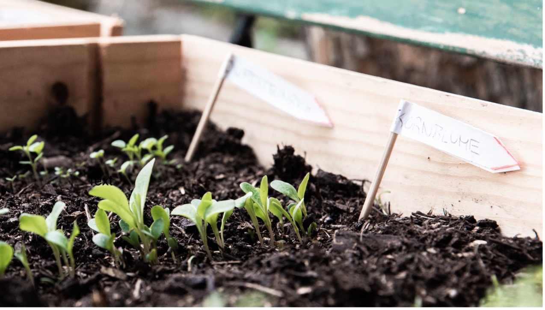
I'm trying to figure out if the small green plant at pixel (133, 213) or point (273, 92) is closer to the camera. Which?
small green plant at pixel (133, 213)
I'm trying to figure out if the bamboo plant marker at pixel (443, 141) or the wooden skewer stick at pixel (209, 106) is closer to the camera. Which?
bamboo plant marker
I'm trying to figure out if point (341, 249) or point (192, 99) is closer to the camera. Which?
point (341, 249)
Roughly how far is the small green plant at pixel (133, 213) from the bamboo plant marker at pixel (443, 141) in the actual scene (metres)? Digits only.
0.159
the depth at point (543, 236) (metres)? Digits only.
0.374
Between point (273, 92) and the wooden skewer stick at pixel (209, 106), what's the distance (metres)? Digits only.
0.044
